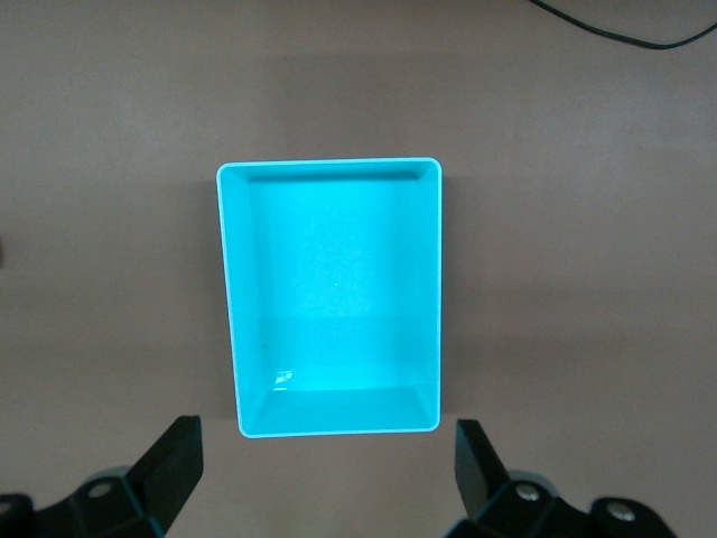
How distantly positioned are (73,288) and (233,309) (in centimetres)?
26.2

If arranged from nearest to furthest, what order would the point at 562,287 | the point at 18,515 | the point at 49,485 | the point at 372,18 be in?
the point at 18,515
the point at 372,18
the point at 562,287
the point at 49,485

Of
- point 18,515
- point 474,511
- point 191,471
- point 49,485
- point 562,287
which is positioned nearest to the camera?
point 18,515

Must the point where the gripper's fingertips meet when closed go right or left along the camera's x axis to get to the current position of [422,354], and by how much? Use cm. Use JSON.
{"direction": "right", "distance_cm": 9.2}

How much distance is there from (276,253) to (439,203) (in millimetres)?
232

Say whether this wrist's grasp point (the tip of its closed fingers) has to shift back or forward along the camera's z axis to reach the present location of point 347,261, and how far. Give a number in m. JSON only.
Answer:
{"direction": "forward", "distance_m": 0.419}

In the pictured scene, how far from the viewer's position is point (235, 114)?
54.8cm

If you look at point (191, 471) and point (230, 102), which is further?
point (230, 102)

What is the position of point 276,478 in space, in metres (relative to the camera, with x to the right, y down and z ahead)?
(-0.126, 0.307, 0.638)

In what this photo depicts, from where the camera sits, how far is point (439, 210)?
0.47m

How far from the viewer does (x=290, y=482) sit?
0.64m

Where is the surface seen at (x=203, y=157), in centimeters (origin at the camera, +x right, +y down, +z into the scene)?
(-20.3, -14.6, 55.6)

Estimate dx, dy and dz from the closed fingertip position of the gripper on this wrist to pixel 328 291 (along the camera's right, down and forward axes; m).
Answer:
(-0.033, -0.031, 0.426)

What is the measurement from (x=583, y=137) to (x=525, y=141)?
7.5 cm

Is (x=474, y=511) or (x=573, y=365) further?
(x=573, y=365)

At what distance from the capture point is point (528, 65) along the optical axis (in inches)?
21.39

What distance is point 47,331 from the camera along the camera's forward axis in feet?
1.94

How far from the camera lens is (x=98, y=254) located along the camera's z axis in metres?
0.58

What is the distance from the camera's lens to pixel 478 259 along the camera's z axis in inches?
23.04

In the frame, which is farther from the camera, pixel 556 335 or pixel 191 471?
pixel 556 335

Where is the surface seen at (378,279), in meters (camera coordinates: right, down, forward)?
(0.023, 0.012, 0.587)

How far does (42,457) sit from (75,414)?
3.45 inches

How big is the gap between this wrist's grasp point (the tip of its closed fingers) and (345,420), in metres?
0.39

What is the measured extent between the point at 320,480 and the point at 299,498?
0.04 meters

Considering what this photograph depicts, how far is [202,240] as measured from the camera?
57.5cm

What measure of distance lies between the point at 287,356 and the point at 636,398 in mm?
508

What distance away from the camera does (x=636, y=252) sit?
23.12 inches
